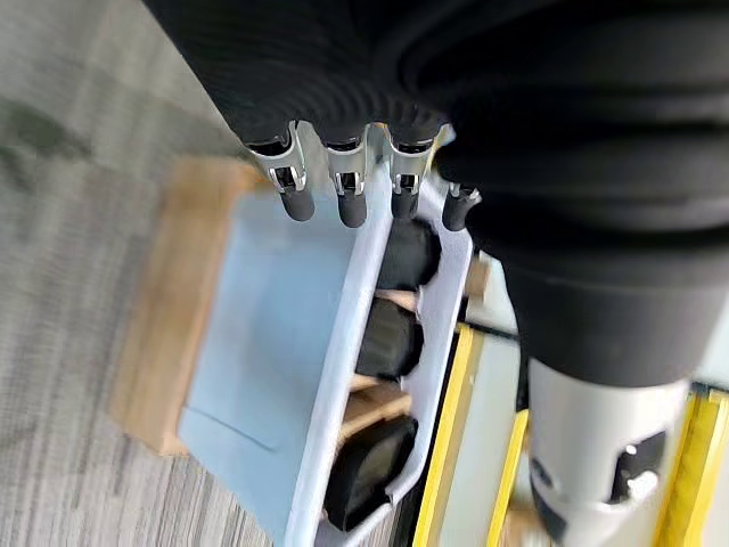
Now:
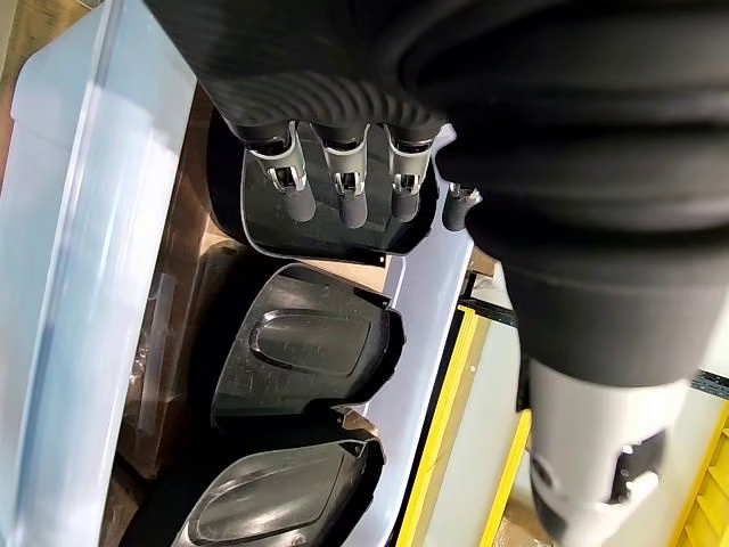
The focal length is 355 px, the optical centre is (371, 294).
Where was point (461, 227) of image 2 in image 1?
on the gripper
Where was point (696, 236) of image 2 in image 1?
on the gripper
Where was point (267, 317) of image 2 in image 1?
hidden
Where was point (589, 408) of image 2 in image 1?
on the gripper
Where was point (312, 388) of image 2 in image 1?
[368, 376]
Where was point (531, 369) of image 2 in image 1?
on the gripper
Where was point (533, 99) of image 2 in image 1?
on the gripper
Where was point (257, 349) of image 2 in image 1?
hidden
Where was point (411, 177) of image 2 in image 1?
on the gripper
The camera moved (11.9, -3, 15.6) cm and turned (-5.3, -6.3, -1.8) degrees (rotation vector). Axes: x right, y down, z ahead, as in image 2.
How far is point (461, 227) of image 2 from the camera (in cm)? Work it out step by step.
Same point in image 1: it moves with the camera, so can't triangulate
Depth by eye ~ 16.6 cm
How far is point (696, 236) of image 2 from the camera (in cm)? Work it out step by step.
Same point in image 1: it moves with the camera, so can't triangulate
Depth by eye ~ 4.7 cm
